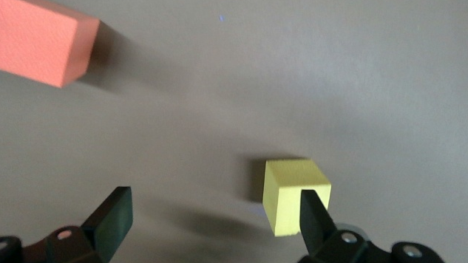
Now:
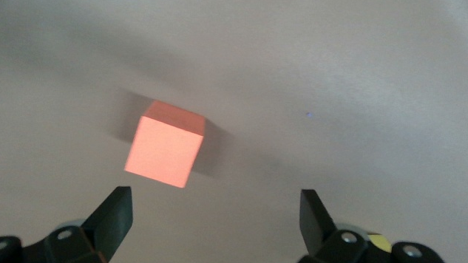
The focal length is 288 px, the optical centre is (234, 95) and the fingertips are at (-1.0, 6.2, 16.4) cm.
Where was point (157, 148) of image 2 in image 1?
[23, 35]
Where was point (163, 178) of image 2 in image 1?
[34, 74]
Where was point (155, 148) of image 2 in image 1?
[20, 36]
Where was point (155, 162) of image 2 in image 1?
[23, 54]
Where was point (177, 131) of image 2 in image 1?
[46, 14]
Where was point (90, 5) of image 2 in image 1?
out of view
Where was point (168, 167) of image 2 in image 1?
[40, 60]
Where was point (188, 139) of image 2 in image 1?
[61, 24]
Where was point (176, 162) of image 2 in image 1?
[49, 53]
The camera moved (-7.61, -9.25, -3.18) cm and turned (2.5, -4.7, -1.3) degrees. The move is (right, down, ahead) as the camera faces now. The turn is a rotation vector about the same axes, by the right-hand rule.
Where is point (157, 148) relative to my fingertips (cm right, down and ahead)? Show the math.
Same point in image 1: (23, 35)
Lens distortion: small
Corrected for the turn = (23, 35) rotated by (-2.5, 4.7, 1.3) degrees = (60, 47)
Shift in y = 47 - 148 = -101 px
Pixels from centre = 47 - 95 = -48 px
Depth = (focal length * move down - pixels from centre * move ahead) / shift = (288 * (-9.25) - (-48) * (-3.18)) / (-101) = (-2664 - 152.64) / (-101) = -2816.64 / (-101) = 27.9 cm
Right of the camera = (x - centre x) * depth / focal length = (157 - 234) * 27.9 / 288 = -7.5 cm
Down from the camera = (y - centre y) * depth / focal length = (148 - 95) * 27.9 / 288 = 5.1 cm
Offset = (right, down, depth) - fingertips = (-7.5, 5.1, 27.9) - (-1.0, 6.2, 16.4) = (-6.5, -1.1, 11.5) cm
Is that point where the fingertips would close? no
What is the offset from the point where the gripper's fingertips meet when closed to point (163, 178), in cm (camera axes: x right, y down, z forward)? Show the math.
Same point in image 1: (34, 74)
Lens distortion: small
Corrected for the turn = (34, 74) rotated by (-2.5, 4.7, 1.3) degrees = (68, 83)
Shift in x = 68 - 163 = -95 px
Pixels from centre = 68 - 234 = -166 px
Depth = (focal length * move right - pixels from centre * move ahead) / shift = (288 * (-7.61) - (-166) * (-3.18)) / (-95) = (-2191.68 - 527.88) / (-95) = -2719.56 / (-95) = 28.6 cm
Right of the camera = (x - centre x) * depth / focal length = (163 - 234) * 28.6 / 288 = -7.1 cm
Down from the camera = (y - centre y) * depth / focal length = (178 - 95) * 28.6 / 288 = 8.2 cm
Offset = (right, down, depth) - fingertips = (-7.1, 8.2, 28.6) - (-1.0, 6.2, 16.4) = (-6.1, 2.0, 12.2) cm
Is that point where the fingertips would close? no
